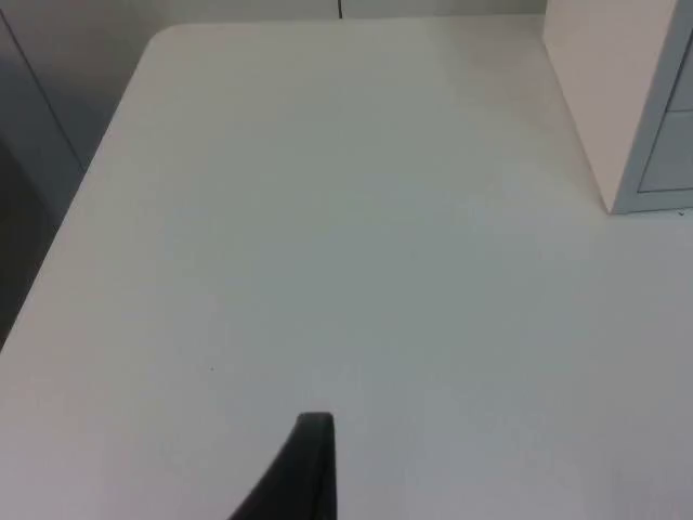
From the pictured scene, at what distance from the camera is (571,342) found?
45.5 cm

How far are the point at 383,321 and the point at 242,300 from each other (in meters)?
0.108

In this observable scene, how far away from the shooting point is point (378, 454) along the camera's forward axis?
0.412 m

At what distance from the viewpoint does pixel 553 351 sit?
1.482ft

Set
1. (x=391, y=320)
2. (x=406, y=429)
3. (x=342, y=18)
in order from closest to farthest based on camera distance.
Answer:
(x=406, y=429) → (x=391, y=320) → (x=342, y=18)

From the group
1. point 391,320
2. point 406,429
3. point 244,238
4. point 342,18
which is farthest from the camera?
point 342,18

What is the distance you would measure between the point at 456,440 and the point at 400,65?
41.4cm

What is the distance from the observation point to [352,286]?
0.499 metres

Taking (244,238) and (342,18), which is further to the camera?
(342,18)

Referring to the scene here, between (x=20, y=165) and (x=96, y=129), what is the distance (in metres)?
0.153

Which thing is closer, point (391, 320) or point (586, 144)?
point (391, 320)

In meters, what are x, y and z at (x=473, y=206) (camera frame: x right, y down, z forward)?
(0.101, -0.054, 0.546)

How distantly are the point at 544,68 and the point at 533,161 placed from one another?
0.458 ft

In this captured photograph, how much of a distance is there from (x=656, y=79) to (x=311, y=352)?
0.291m

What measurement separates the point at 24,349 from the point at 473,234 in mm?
345

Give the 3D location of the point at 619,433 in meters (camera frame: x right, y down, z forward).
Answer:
(0.165, 0.099, 0.411)

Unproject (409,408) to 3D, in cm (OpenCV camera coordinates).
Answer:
(3.8, 8.9, 43.1)

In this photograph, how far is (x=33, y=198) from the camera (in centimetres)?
99.5

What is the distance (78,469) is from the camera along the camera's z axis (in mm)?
418

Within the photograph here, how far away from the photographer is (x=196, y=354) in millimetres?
469

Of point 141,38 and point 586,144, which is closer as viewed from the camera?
point 586,144

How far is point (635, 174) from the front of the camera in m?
0.498

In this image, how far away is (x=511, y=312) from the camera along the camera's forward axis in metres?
0.475
